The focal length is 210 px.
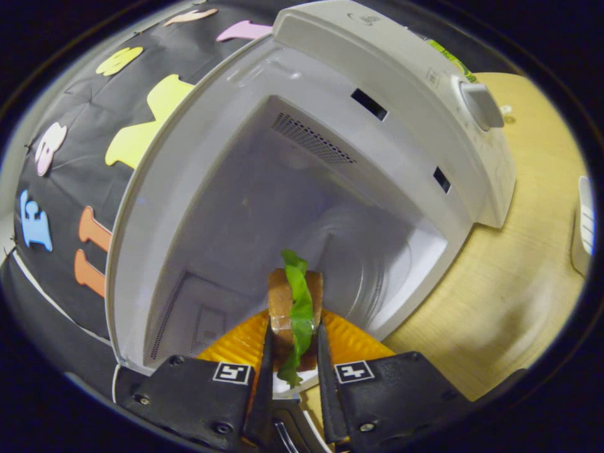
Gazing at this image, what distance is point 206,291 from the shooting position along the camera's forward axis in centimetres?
34.4

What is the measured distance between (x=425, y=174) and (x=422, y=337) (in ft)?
0.65

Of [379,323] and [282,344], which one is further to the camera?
[379,323]

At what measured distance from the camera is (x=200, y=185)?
6.9 centimetres

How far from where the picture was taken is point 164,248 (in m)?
0.07

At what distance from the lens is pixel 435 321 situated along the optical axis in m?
0.17

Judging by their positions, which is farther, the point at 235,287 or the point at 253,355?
the point at 235,287

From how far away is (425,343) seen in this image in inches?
6.21

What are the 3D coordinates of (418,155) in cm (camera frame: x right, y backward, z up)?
(7.0, -9.9, 4.8)

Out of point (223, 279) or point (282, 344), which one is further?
point (223, 279)

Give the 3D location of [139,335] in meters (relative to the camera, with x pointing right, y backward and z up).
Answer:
(-0.106, -0.081, -0.081)

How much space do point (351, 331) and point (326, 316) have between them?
0.079ft

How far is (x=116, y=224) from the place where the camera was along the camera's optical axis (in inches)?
2.33

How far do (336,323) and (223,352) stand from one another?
0.226ft

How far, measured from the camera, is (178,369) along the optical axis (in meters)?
0.05

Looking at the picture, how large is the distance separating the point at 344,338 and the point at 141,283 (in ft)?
0.36

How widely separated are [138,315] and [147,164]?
95 millimetres

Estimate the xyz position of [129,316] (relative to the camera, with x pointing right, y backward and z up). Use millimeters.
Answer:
(-101, -74, -61)

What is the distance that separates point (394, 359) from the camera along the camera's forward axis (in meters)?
0.06

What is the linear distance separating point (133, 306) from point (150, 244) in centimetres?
5.0

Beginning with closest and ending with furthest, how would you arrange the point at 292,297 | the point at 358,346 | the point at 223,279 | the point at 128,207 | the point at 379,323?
the point at 128,207 → the point at 358,346 → the point at 292,297 → the point at 379,323 → the point at 223,279

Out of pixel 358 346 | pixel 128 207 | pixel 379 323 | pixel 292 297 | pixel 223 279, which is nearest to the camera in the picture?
pixel 128 207

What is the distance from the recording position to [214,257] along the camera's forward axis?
0.35 metres
